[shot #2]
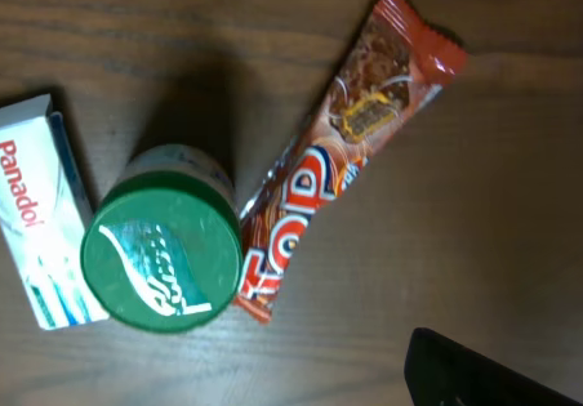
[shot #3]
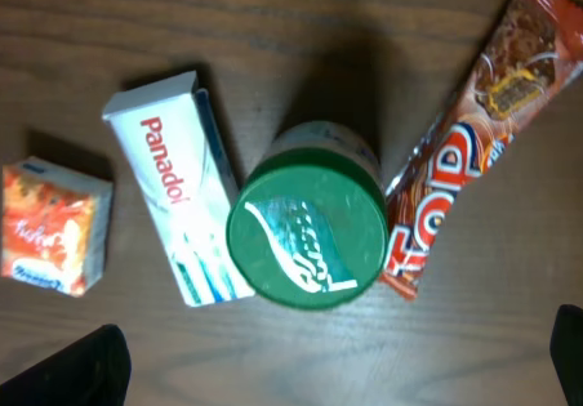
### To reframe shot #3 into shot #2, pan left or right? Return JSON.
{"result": "right"}

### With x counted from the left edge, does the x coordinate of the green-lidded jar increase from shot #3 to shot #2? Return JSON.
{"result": "no"}

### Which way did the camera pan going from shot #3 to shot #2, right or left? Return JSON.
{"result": "right"}

